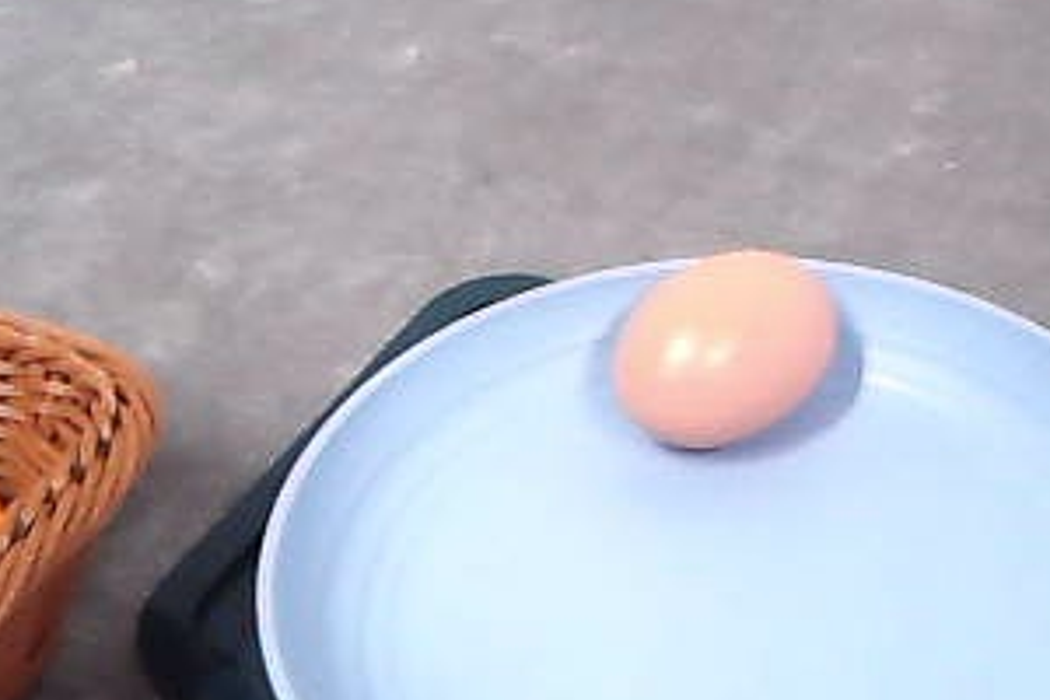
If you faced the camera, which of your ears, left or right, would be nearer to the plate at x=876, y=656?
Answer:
left
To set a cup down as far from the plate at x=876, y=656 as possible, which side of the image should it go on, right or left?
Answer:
left
